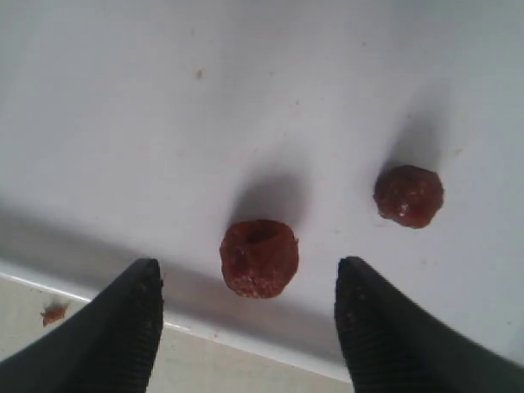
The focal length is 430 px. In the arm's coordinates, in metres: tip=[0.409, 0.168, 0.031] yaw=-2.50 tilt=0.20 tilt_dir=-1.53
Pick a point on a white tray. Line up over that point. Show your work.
White tray: at (148, 113)
Going straight down, the gripper lands at: (240, 254)
Offset right in the image ≈ -0.032 m
Offset up in the image ≈ 0.046 m
Image right, in the arm's axes = (cos(yaw), sin(yaw)) = (cos(-2.50), sin(-2.50)) = (-0.801, -0.598)
Image up, in the arm's axes = (-sin(yaw), cos(yaw)) = (0.598, -0.801)
Move = offset right × image right + offset up × image up = -0.032 × (-0.801, -0.598) + 0.046 × (0.598, -0.801) = (0.053, -0.018) m
Target = tip + move = (0.409, 0.168) + (0.053, -0.018) = (0.462, 0.150) m
Distance to move = √(0.053² + (-0.018)²) = 0.056 m
Lined up already (within 0.02 m)? 0.056 ≥ 0.02, so no
